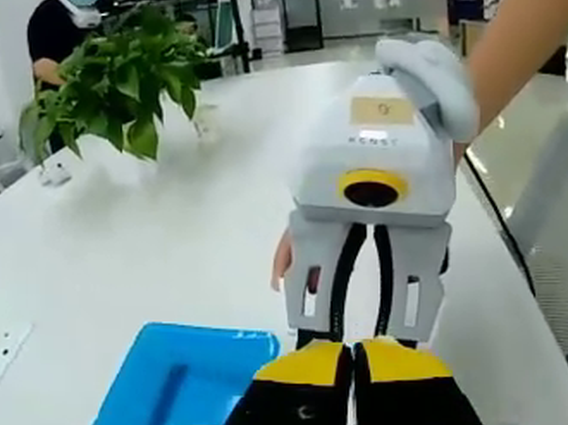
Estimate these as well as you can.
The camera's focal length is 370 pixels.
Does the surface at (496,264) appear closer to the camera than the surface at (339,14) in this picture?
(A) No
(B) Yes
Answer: B
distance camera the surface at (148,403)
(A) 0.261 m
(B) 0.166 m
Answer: A
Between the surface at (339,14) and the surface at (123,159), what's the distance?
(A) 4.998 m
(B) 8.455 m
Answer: A
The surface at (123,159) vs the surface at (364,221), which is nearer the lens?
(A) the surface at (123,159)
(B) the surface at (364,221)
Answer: B
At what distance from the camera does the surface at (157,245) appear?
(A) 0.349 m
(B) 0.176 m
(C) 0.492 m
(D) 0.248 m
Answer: C
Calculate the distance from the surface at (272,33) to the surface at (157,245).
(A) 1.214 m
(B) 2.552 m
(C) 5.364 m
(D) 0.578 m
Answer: C
